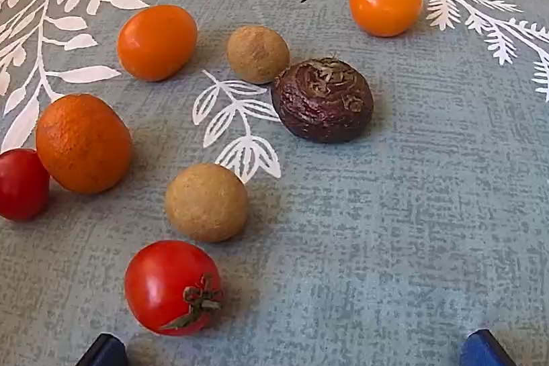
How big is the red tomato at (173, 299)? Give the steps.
Actual size ≈ 2.5 cm
Endpoints: (173, 240), (173, 335)
Apparent size = 335 - 240 = 95 px
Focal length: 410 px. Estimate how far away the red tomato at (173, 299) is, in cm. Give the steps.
Depth = focal length × actual size / apparent size = 410 × 2.5 / 95 = 10.8 cm
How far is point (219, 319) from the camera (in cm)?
11.7
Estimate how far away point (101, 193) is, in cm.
14.7
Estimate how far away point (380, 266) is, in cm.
12.5
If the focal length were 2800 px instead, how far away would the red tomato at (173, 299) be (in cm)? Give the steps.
Depth = focal length × actual size / apparent size = 2800 × 2.5 / 95 = 73.7 cm
